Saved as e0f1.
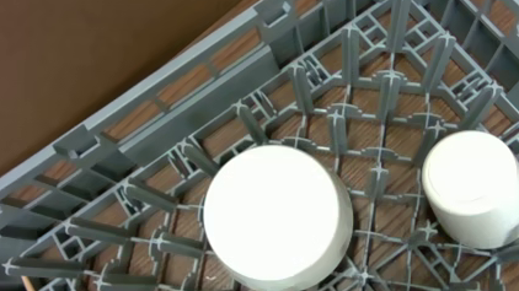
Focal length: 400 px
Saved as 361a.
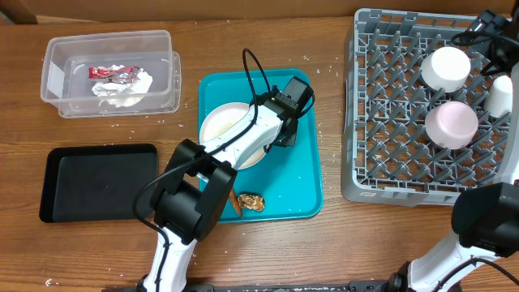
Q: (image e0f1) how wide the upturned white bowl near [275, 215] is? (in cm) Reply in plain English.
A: Looks like 11.2cm.
